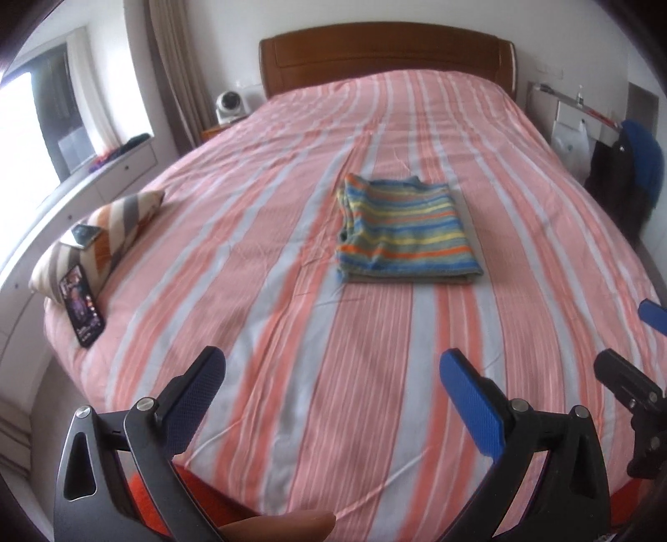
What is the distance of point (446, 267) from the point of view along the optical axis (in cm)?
28.2

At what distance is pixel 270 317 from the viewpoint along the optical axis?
0.938 feet

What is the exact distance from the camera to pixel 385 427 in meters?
0.195

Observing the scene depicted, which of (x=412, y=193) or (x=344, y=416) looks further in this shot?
(x=412, y=193)

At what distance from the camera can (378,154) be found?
581 mm

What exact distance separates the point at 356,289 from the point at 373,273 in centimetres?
2.8

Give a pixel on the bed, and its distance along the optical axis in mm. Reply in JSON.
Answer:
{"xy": [291, 333], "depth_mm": 268}

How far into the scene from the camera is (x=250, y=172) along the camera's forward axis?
57.8cm

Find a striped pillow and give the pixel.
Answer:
(99,233)

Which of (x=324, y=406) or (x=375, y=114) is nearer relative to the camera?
(x=324, y=406)

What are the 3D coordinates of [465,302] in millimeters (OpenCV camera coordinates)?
(154, 28, 267)

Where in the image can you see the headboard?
[385, 54]

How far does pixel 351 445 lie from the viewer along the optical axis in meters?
0.189

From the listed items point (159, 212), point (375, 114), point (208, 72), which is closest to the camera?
point (159, 212)

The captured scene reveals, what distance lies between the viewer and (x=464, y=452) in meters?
0.165

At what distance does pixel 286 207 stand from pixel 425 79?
131.4 centimetres

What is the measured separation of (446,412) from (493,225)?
1.029 ft

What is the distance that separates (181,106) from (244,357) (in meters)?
2.241

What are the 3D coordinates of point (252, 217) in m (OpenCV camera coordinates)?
(-0.138, -0.106, 0.430)

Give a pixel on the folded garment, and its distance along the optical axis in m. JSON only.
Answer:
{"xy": [403, 228], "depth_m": 0.343}

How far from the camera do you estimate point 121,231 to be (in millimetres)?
410
